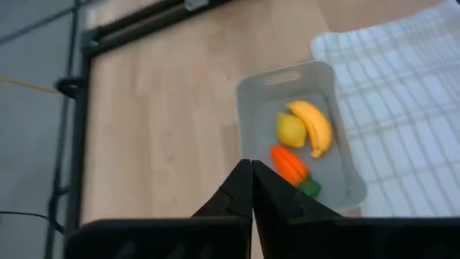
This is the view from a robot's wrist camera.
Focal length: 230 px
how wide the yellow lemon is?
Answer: 4.1 cm
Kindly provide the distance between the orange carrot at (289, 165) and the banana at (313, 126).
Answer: 6.4 cm
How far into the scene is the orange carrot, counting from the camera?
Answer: 32.0 cm
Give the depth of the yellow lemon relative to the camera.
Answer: 32.8 cm
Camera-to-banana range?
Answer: 32.2 cm
